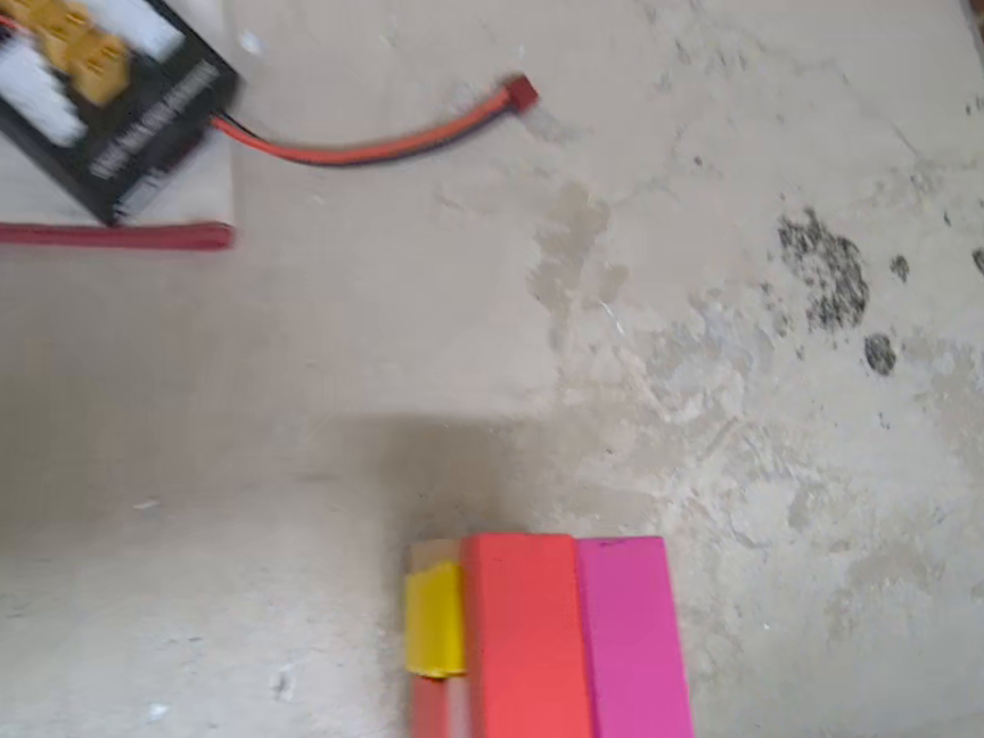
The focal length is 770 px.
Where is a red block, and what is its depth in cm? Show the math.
Position in the image: (518, 598)
Endpoints: (466, 666), (586, 660)
Apparent size = √((586 − 466)² + (666 − 660)²) = 120 px
Real size ≈ 3.3 cm
Distance from the camera = focal length × real size / apparent size = 770 × 3.3 / 120 = 21.2 cm
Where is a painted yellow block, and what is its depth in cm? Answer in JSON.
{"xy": [434, 589], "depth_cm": 22.3}
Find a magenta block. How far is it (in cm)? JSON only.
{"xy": [632, 632], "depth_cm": 20.9}
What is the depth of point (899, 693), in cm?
31.7
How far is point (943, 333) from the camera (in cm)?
37.3
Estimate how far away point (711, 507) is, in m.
0.312
